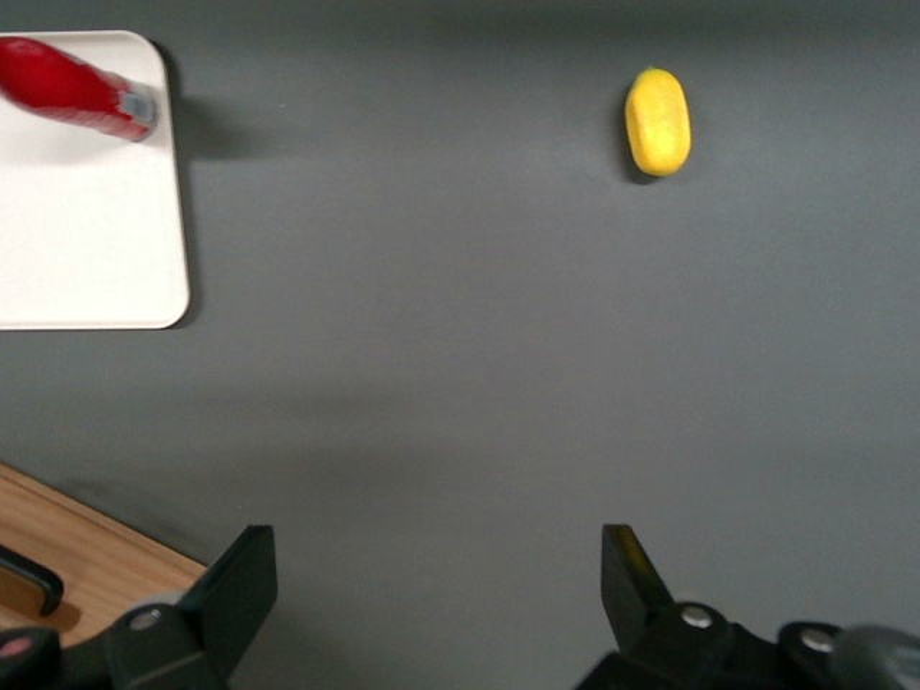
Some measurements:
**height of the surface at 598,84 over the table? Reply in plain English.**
It's 0.00m up.

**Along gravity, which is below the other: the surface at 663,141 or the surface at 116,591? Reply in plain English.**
It's the surface at 663,141.

